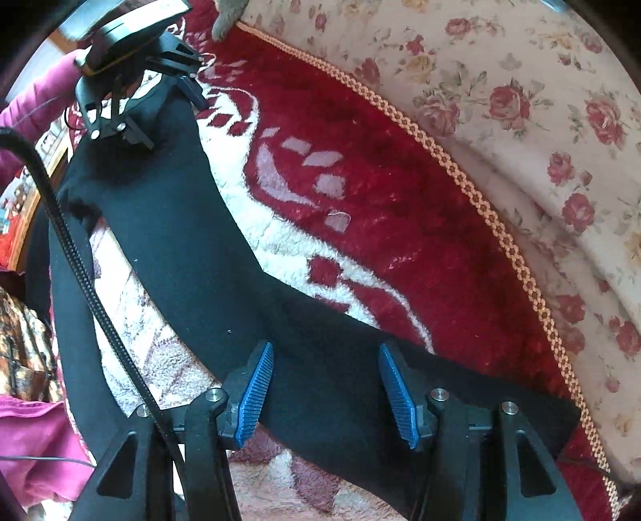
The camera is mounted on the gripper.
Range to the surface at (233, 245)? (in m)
I'd say 0.140 m.
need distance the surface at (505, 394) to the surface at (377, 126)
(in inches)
Estimated: 7.8 in.
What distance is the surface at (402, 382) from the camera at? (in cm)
Somewhere near 8.5 cm.
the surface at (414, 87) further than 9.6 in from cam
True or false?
false
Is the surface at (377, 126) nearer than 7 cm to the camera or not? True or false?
false
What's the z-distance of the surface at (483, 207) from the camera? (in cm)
I'd say 12.1 cm.
